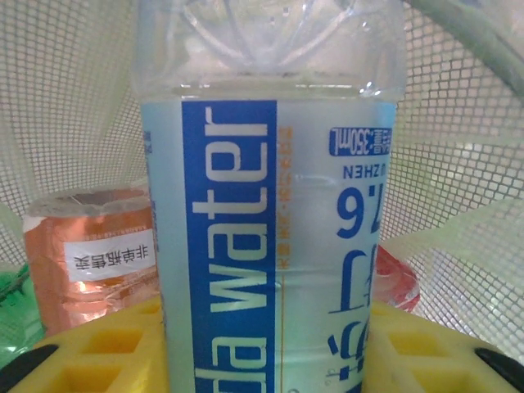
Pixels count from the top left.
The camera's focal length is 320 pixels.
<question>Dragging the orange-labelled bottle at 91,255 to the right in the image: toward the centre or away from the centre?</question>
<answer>toward the centre</answer>
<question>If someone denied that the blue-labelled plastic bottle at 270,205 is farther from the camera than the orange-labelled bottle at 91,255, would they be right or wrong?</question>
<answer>right</answer>
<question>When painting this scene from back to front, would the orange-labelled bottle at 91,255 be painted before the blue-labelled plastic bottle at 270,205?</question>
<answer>yes</answer>
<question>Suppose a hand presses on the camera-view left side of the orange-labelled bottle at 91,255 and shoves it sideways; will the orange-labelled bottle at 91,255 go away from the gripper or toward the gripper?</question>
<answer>toward the gripper</answer>
